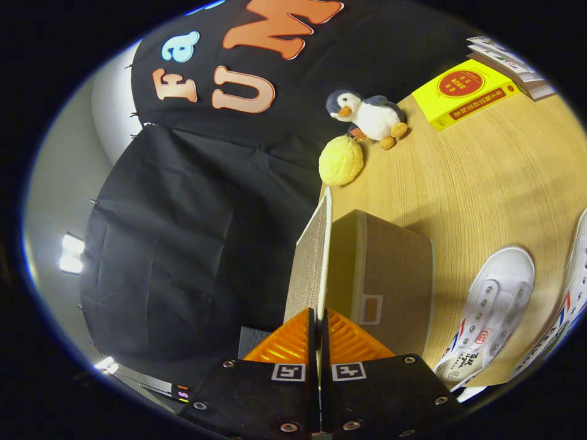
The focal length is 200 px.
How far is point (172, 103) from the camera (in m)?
0.646
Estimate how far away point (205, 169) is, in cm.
98.4
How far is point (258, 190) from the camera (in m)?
1.082
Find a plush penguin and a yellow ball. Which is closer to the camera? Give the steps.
Plush penguin: pixel (370, 116), depth ≈ 41.9 cm
Yellow ball: pixel (340, 160), depth ≈ 53.5 cm
Depths: 41.9 < 53.5
Closer to the camera: plush penguin
